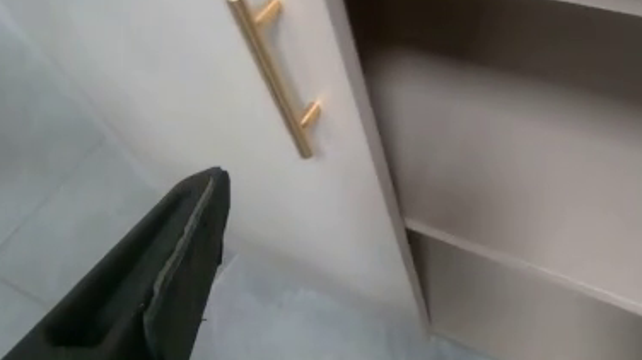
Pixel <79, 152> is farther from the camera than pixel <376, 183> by 283 mm.
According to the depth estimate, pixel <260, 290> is 1036 mm from the camera.
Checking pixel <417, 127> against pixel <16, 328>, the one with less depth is pixel <417, 127>.
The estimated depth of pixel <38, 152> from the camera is 716 mm.
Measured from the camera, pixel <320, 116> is 438 mm away.
